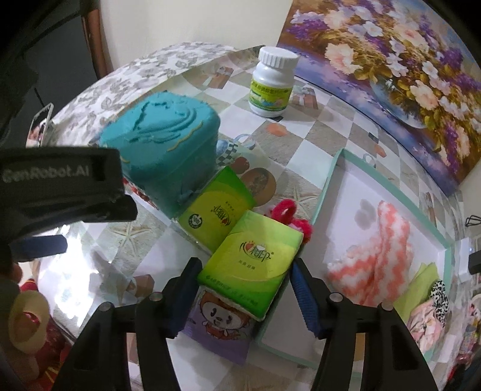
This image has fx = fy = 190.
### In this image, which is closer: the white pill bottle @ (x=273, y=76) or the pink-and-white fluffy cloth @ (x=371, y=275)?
The pink-and-white fluffy cloth

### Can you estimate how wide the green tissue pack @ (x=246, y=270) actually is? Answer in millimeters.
43 millimeters

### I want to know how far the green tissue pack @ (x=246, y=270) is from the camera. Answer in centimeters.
10.1 centimeters

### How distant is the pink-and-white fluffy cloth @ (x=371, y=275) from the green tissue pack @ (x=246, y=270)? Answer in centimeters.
11.4 centimeters

